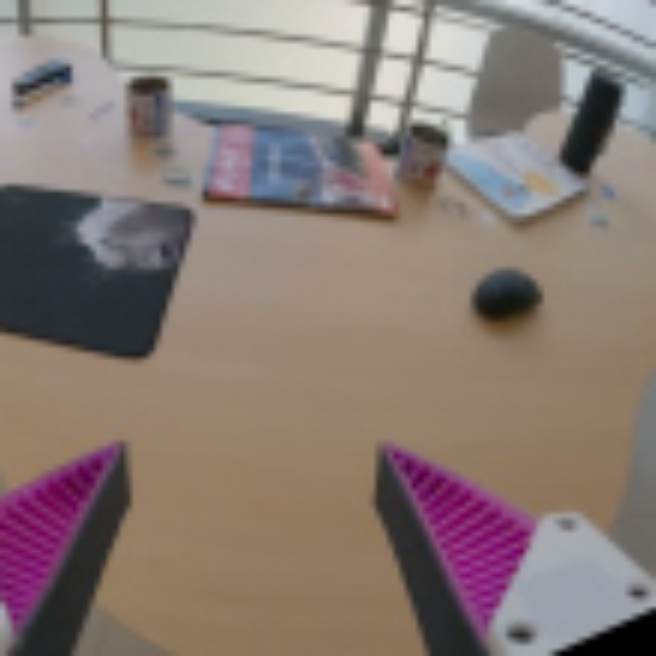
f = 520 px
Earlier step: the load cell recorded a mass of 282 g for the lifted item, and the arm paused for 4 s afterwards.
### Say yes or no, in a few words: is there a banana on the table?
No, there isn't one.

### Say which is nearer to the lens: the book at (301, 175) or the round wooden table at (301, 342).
The round wooden table.

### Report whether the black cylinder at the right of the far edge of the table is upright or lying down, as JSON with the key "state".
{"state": "upright"}

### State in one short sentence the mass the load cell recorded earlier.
The load cell recorded a mass of 282 g.

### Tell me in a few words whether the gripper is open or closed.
It is open.

